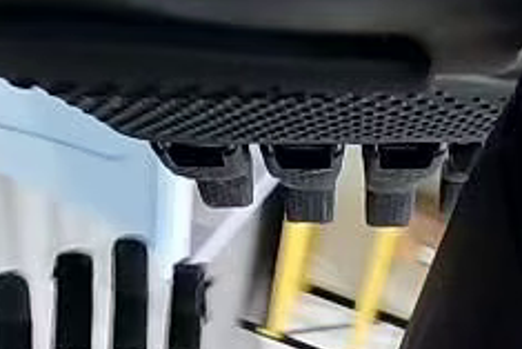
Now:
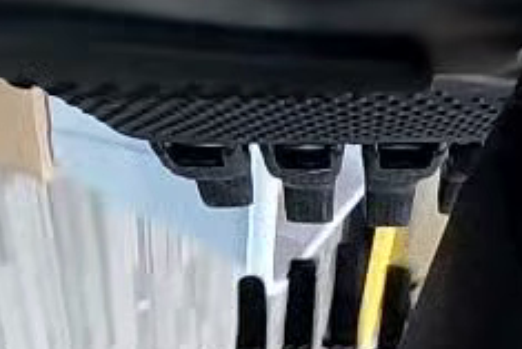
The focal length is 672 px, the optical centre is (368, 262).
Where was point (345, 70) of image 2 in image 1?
on the gripper
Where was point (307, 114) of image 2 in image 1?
on the gripper
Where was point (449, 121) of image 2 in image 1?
on the gripper
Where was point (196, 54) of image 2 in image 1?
on the gripper
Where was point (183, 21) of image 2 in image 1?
on the gripper
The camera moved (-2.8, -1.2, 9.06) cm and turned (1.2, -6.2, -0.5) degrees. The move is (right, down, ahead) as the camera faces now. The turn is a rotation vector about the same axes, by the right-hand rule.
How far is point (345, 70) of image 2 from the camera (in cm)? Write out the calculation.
In image 1: it moves with the camera, so can't triangulate
Depth ≈ 6.4 cm
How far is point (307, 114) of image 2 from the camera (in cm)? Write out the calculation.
In image 1: it moves with the camera, so can't triangulate
Depth ≈ 9.3 cm
